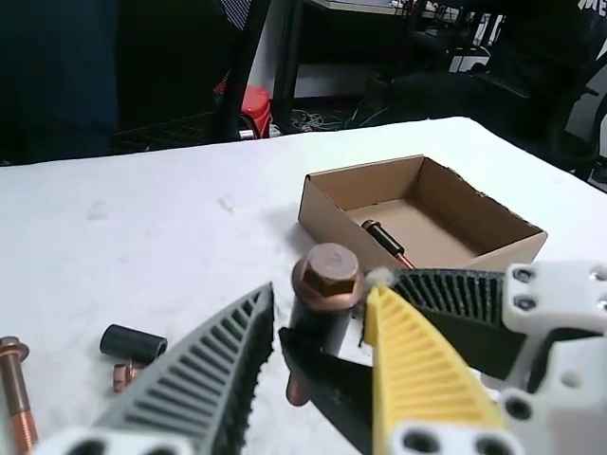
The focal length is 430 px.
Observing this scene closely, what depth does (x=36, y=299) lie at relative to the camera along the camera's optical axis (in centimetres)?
25.7

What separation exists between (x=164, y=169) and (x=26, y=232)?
121 mm

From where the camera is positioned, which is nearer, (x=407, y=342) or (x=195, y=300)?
(x=407, y=342)

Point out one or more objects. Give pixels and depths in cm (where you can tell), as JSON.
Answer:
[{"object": "box", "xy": [417, 203], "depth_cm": 42.9}, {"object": "black sleeve", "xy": [313, 327]}]

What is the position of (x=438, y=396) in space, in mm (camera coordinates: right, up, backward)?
(26, -32, -79)

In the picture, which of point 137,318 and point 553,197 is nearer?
point 137,318

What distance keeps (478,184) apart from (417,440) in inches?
17.71

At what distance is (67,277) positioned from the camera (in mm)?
273

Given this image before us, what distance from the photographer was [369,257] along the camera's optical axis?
0.296 meters

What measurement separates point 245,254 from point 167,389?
227 mm

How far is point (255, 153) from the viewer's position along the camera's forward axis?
42.8cm

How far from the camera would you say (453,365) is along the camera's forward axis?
0.086m

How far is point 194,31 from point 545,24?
1.138m

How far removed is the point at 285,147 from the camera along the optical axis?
0.448 m

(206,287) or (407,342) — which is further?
(206,287)

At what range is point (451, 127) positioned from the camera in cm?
58.3

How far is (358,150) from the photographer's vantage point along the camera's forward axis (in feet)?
1.567

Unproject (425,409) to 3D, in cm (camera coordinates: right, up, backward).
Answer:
(2.3, -3.3, -7.6)
